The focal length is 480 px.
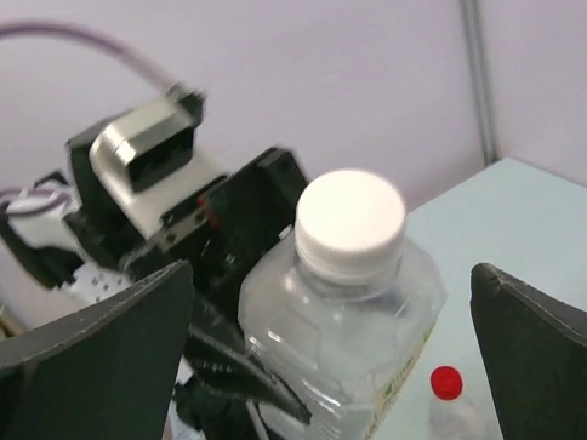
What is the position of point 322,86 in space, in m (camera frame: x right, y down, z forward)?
(0.054, -0.251, 0.890)

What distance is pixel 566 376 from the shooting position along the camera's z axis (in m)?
0.083

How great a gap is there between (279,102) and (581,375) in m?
0.836

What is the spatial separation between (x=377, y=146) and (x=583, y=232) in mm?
426

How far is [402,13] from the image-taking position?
887mm

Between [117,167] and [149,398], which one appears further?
[117,167]

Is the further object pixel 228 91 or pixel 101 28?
pixel 228 91

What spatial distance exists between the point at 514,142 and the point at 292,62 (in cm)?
53.1

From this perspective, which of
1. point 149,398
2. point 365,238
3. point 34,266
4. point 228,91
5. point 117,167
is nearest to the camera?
point 149,398

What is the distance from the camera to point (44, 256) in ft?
1.854

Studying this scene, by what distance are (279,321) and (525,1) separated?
2.797 ft

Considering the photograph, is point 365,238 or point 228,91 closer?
point 365,238

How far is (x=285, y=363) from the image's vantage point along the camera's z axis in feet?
0.660

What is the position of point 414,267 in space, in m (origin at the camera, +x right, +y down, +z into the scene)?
(0.051, 0.020, 0.198)

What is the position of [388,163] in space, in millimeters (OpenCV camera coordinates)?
(207, -124, 1016)

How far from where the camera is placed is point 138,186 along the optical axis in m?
0.265

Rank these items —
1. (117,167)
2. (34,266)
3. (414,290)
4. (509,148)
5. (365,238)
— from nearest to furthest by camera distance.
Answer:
(365,238) → (414,290) → (117,167) → (34,266) → (509,148)

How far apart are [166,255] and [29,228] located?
309 millimetres

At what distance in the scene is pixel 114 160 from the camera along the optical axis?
0.249 meters

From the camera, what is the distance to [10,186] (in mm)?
772

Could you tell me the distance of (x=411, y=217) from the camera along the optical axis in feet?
3.272

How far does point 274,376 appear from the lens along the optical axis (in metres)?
0.221

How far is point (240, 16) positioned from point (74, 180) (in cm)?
56.2
